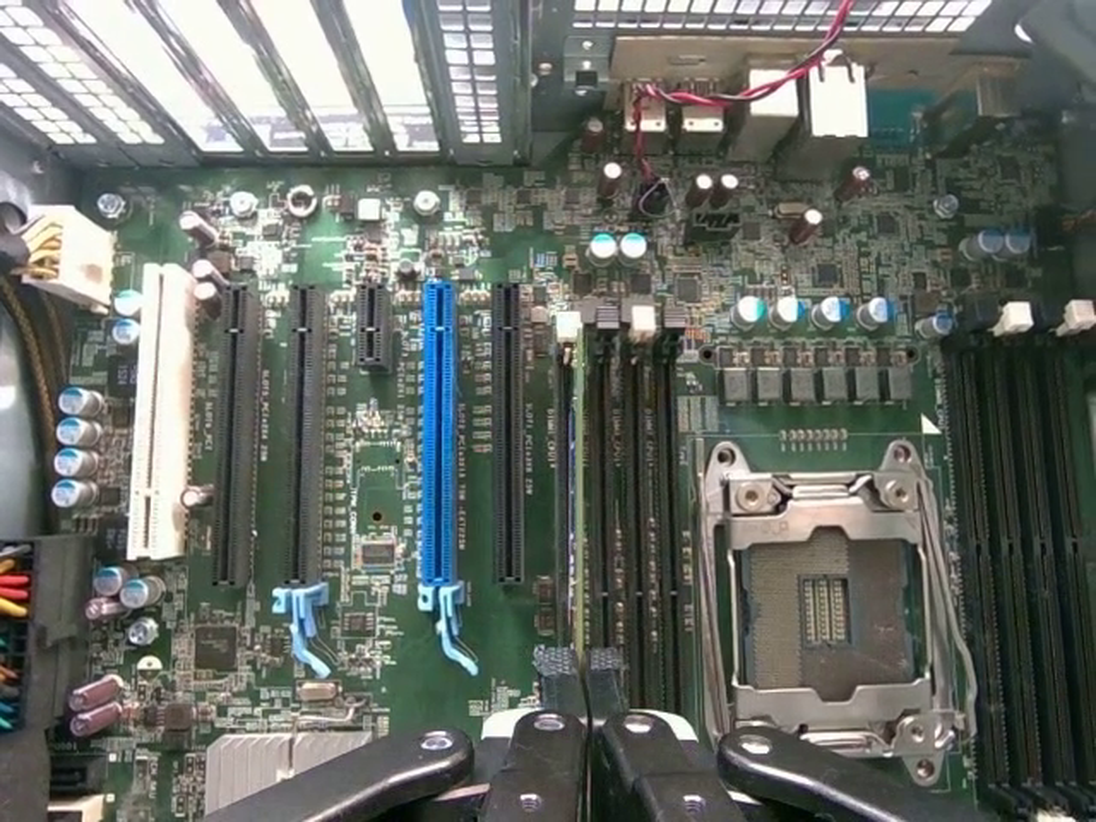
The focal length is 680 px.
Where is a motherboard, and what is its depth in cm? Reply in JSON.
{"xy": [458, 411], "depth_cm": 21.0}
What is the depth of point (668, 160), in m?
0.221
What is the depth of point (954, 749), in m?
0.202
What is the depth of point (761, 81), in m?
0.197
